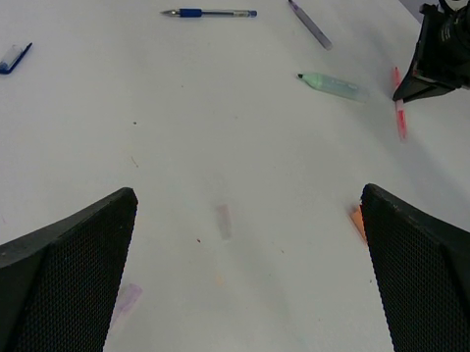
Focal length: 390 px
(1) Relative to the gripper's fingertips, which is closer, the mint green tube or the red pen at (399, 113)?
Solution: the mint green tube
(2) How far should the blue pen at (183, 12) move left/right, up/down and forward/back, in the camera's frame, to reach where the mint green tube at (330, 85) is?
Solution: right 7.5 inches / down 3.7 inches / forward 0.5 inches
